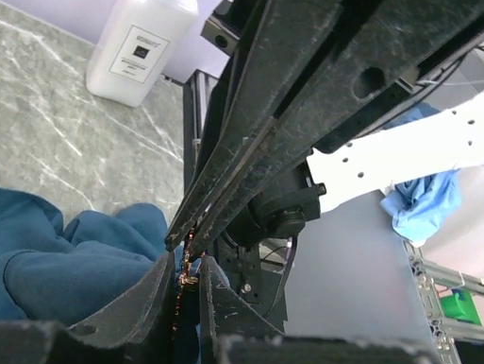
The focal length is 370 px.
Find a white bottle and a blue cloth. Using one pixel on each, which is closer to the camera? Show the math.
White bottle: at (149, 23), depth: about 39.0 cm
Blue cloth: at (419, 205), depth: about 73.4 cm
Comparison: 39.0 < 73.4
Closer: white bottle
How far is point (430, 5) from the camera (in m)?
0.088
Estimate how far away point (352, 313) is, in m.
0.578
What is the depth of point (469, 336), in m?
0.746
